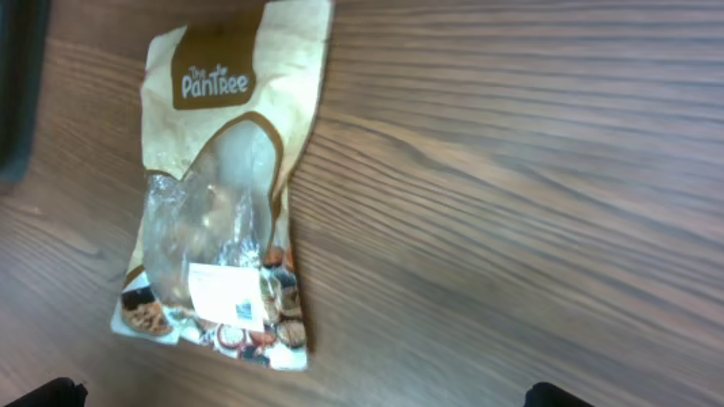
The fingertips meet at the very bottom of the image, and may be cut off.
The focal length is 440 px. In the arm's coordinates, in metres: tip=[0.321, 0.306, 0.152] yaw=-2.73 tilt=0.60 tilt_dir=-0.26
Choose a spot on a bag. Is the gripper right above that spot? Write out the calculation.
Bag: at (233, 69)
Where the gripper would land: (455, 288)
Gap right in the image ~ -0.135 m
Gap up in the image ~ 0.130 m
Image right, in the arm's axes = (cos(yaw), sin(yaw)) = (cos(-2.73), sin(-2.73)) = (-0.916, -0.400)
Image up, in the arm's axes = (-sin(yaw), cos(yaw)) = (0.400, -0.916)
Move = gap right * image right + gap up * image up = -0.135 * (-0.916, -0.400) + 0.130 * (0.400, -0.916) = (0.176, -0.065) m
Goal = tip + move = (0.321, 0.306) + (0.176, -0.065) = (0.497, 0.241) m
Distance to move = sqrt(0.176**2 + (-0.065)**2) = 0.188 m
Lined up (within 0.02 m)? 0.188 >= 0.02, so no
